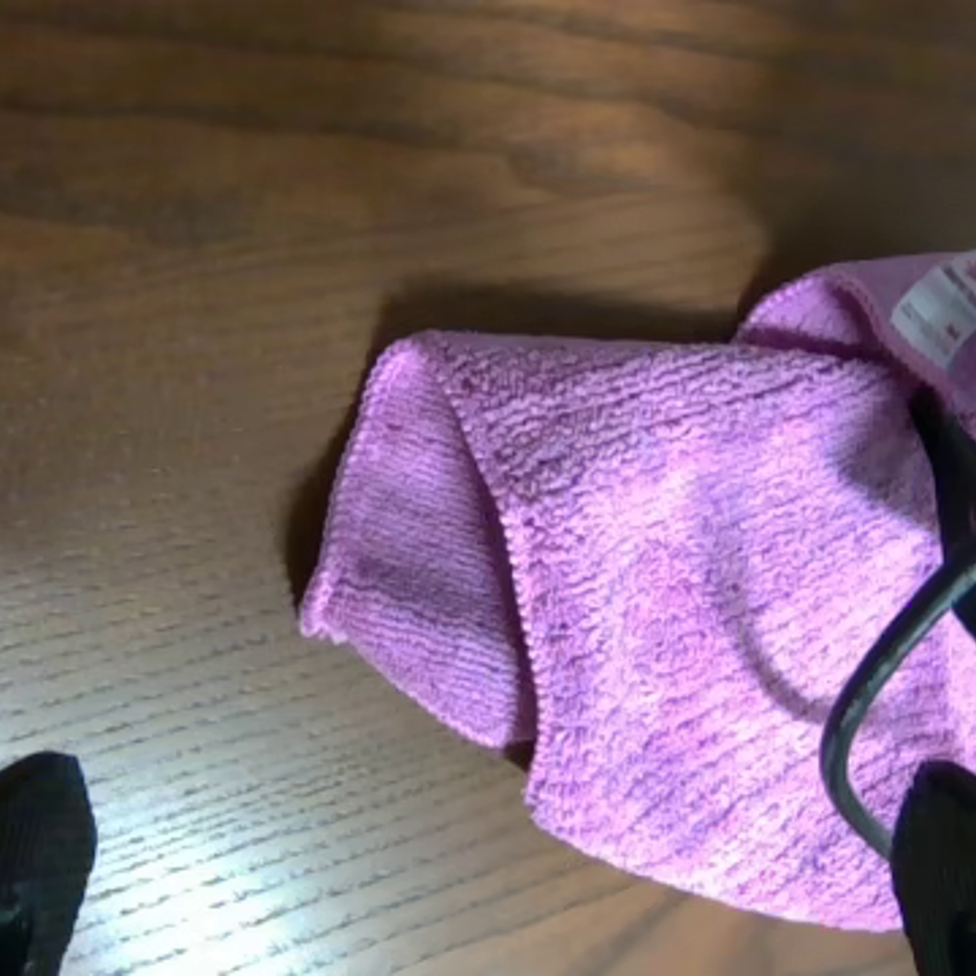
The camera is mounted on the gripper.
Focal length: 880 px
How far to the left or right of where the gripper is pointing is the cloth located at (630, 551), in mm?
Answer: 32 millimetres to the right to line up with the cloth located at (630, 551).
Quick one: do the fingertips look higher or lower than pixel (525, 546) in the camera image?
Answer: In the camera image, the fingertips appear lower than pixel (525, 546).
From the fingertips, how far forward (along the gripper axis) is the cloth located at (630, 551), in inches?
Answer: 3.6 inches along the approach axis.
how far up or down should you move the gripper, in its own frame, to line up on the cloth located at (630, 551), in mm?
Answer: For the arm to point straight at the cloth located at (630, 551), its up/down shift in gripper coordinates is 22 millimetres down.
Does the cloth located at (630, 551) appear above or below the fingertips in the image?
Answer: In the image, the cloth located at (630, 551) is above the fingertips.
